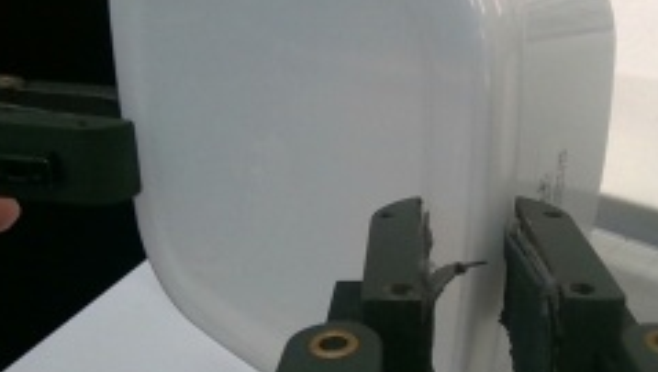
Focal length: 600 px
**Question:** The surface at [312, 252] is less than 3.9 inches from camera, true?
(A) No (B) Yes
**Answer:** A

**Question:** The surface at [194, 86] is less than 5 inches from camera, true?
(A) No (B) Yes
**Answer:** A

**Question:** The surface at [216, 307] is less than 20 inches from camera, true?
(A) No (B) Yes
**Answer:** B

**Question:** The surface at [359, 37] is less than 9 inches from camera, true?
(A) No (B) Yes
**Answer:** B

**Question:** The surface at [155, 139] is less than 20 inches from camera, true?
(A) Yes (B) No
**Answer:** A

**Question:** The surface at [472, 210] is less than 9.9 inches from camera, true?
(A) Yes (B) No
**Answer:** A

